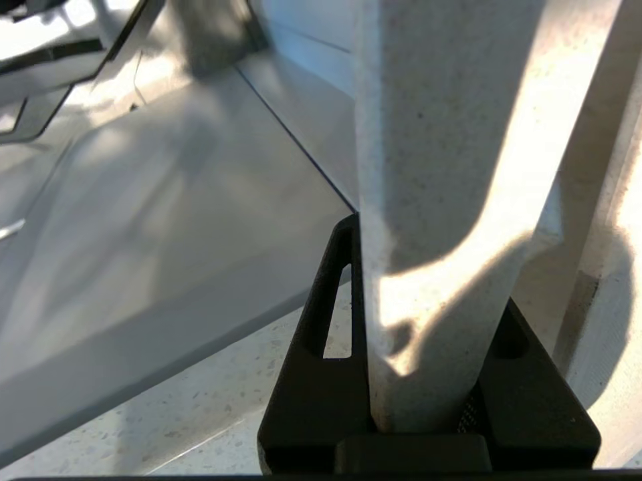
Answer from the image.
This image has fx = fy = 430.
For this image, determine the depth of pixel (160, 194).
A: 42 centimeters
B: 20 centimeters
C: 86 centimeters
A
Distance of pixel (230, 71) from the lens?
A: 48 centimeters
B: 182 centimeters
C: 74 centimeters
D: 116 centimeters
C
Based on this photo, what's the distance between pixel (252, 302) and pixel (328, 195)?
A: 21 centimeters
B: 10 centimeters
C: 14 centimeters
B
Work out how far pixel (219, 85) is from pixel (45, 250).
A: 58 centimeters
B: 38 centimeters
C: 26 centimeters
D: 86 centimeters
B
Estimate the extra distance from the camera to pixel (328, 195) compared with pixel (252, 302).
A: 3 centimeters
B: 11 centimeters
C: 6 centimeters
C
In terms of distance to the camera, which is greater: pixel (219, 85) or pixel (213, 176)?
A: pixel (213, 176)
B: pixel (219, 85)
B
Find the distance between pixel (45, 250) and the camera.
A: 71 centimeters
B: 123 centimeters
C: 42 centimeters
D: 211 centimeters
C
